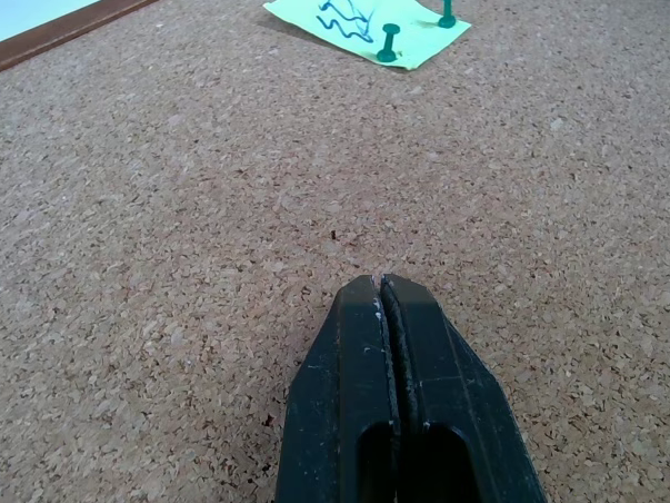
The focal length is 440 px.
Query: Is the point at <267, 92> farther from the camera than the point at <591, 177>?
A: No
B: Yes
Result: B
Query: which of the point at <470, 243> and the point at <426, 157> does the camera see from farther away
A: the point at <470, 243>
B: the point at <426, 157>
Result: B
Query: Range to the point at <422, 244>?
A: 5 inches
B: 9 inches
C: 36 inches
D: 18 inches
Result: A
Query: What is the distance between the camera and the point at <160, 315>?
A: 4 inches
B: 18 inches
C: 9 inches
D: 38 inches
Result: A
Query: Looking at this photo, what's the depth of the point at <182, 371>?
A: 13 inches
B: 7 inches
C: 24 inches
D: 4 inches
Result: D
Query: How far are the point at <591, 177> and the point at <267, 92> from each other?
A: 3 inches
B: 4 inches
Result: B
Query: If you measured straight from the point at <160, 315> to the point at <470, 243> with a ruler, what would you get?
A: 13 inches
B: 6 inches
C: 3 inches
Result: C
